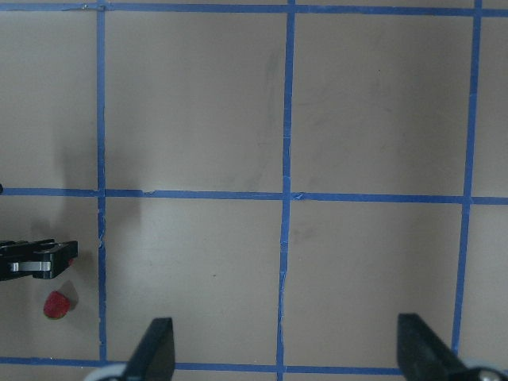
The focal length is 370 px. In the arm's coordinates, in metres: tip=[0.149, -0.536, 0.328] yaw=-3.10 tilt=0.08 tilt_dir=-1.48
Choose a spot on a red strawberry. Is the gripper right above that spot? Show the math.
Red strawberry: at (57, 305)
Going straight down, the gripper lands at: (268, 230)
Error right in the picture ≈ -0.272 m
Error up in the picture ≈ -0.089 m
Picture right, in the arm's axes = (cos(yaw), sin(yaw)) = (cos(-3.10), sin(-3.10)) = (-0.999, -0.042)
Picture up, in the arm's axes = (-sin(yaw), cos(yaw)) = (0.042, -0.999)
Move = error right × picture right + error up × picture up = -0.272 × (-0.999, -0.042) + (-0.089) × (0.042, -0.999) = (0.268, 0.100) m
Target = tip + move = (0.149, -0.536) + (0.268, 0.100) = (0.417, -0.436) m
Length of the move = √(0.268² + 0.100²) = 0.286 m
Lined up (within 0.02 m)? 0.286 ≥ 0.02, so no
